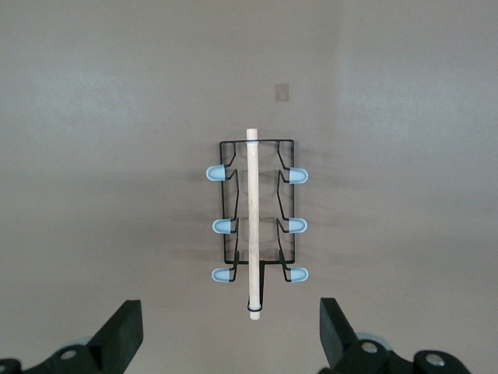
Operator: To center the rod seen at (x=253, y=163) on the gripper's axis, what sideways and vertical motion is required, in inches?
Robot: It's 0.5 in to the right and 3.0 in up.
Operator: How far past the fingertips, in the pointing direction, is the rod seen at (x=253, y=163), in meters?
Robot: 0.221 m along the approach axis.
